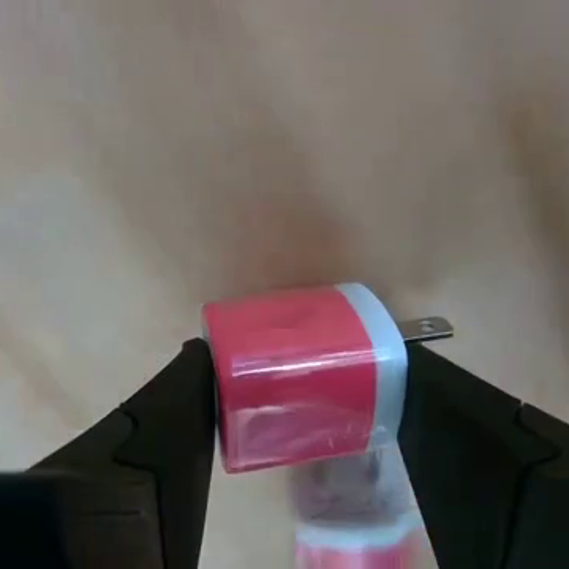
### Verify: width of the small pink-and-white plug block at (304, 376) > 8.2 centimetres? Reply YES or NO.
NO

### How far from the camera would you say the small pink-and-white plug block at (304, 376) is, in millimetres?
89 millimetres

